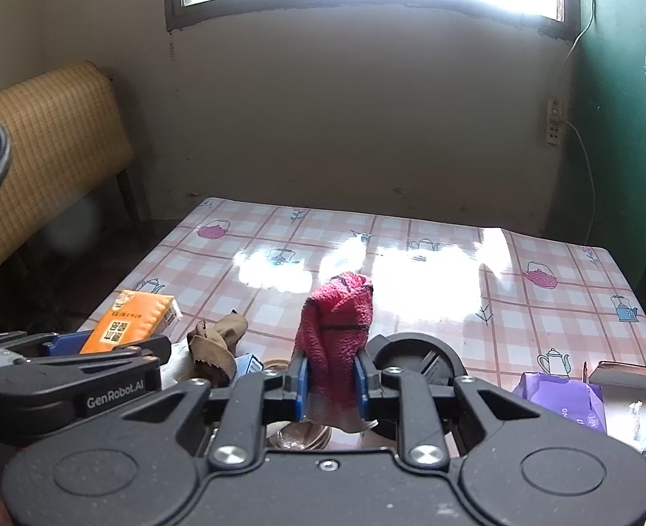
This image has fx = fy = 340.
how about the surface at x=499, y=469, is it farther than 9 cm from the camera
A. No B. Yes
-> A
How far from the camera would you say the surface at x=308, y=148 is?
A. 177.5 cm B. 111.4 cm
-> B
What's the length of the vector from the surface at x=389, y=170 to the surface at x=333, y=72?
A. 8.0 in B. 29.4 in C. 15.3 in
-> C
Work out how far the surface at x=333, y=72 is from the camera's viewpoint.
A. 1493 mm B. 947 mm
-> B
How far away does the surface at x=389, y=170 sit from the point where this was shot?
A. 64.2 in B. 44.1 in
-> B
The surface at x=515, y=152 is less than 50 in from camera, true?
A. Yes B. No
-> A
